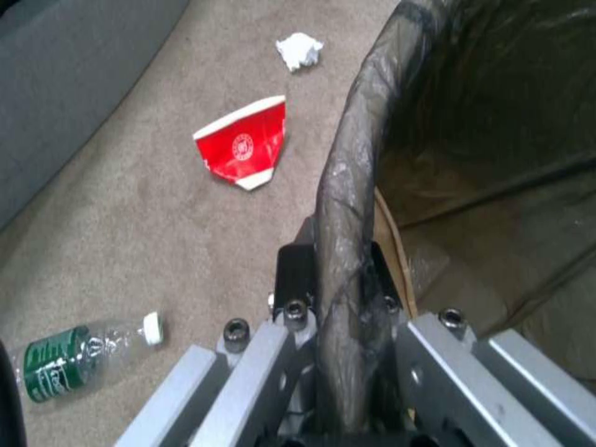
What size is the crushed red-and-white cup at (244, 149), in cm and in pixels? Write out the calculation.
True span ≈ 14.6 cm
Endpoints: (206, 167), (284, 131)
Span in pixels = √((284 − 206)² + (167 − 131)²) = 86 px
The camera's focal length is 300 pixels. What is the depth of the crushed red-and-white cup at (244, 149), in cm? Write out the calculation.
Distance = focal length × true span / span in pixels = 300 × 14.6 / 86 = 50.9 cm
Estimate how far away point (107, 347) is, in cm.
39.8
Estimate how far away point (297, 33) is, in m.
0.707
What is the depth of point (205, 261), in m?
0.483
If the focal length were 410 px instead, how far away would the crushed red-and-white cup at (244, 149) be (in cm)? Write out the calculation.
Distance = focal length × true span / span in pixels = 410 × 14.6 / 86 = 69.6 cm
